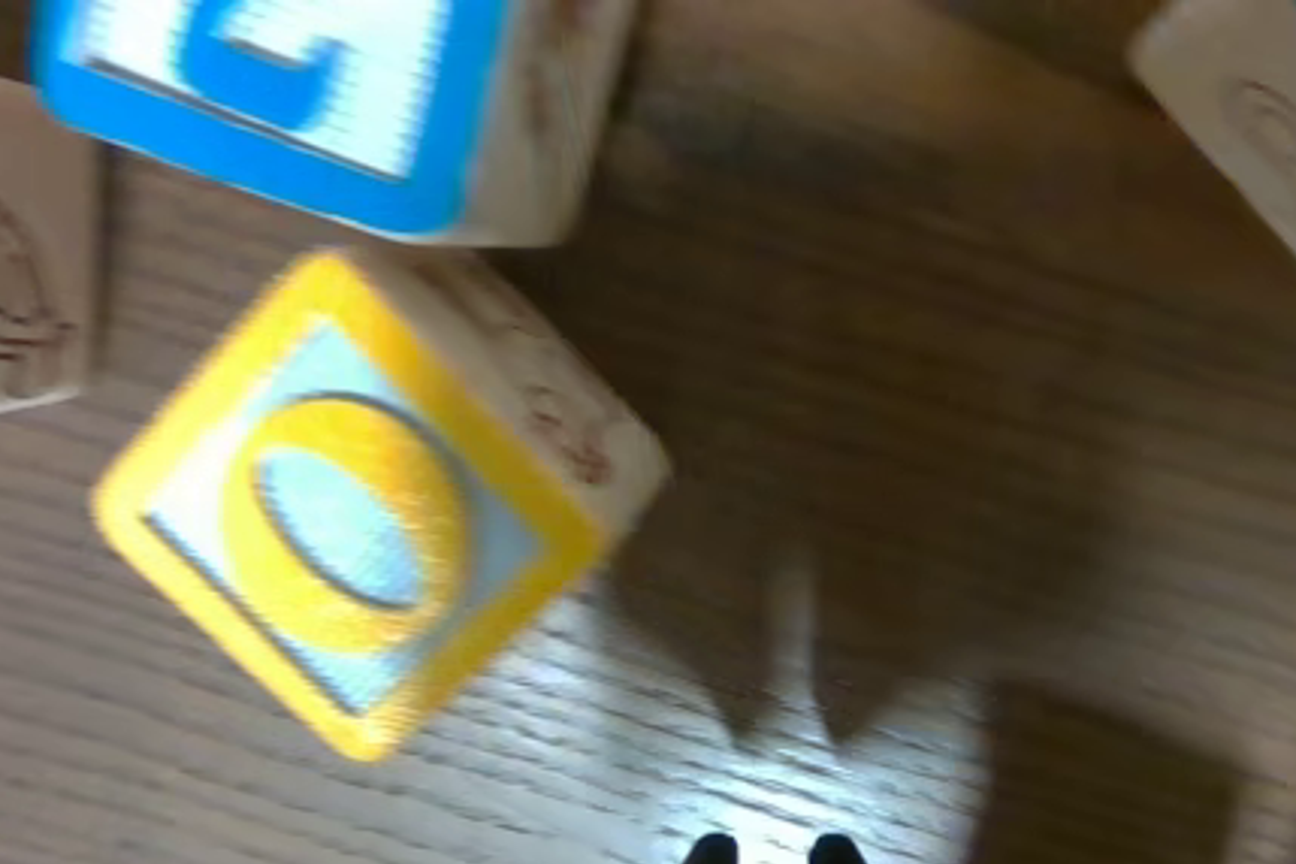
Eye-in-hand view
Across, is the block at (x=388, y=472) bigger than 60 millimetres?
No.

